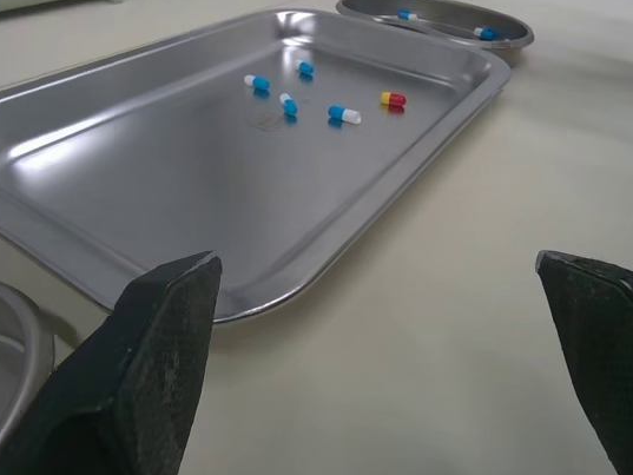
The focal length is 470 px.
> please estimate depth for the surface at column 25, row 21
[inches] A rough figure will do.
16 in.
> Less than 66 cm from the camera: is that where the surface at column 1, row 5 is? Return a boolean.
True
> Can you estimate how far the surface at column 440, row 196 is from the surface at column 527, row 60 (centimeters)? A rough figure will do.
23 cm.
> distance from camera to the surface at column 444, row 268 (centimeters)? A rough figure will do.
19 cm.
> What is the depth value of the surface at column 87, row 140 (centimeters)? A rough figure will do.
26 cm.
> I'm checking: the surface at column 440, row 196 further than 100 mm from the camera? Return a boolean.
True
